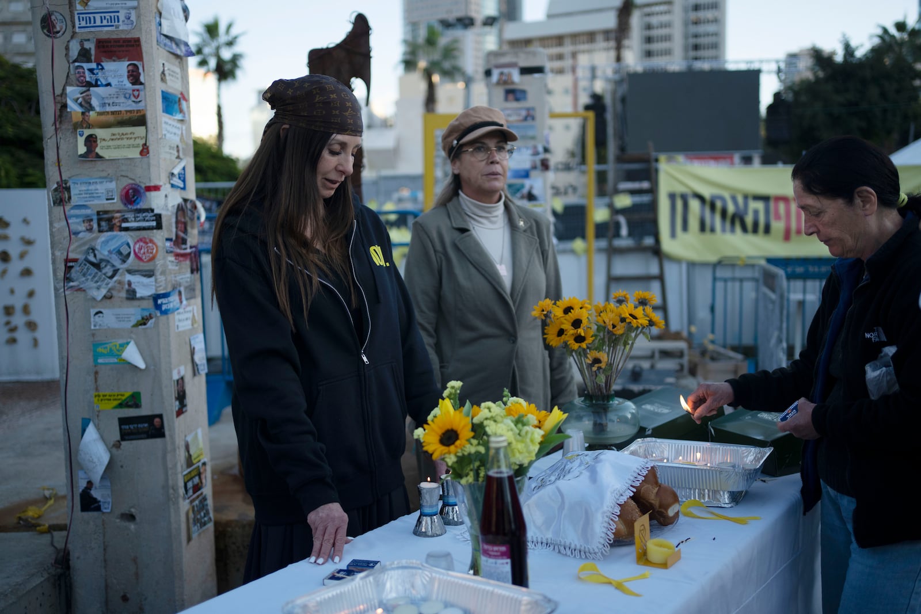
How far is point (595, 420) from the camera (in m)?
2.293
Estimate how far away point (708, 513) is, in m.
1.879
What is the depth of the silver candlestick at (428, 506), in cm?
176.8
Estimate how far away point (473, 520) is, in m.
1.399
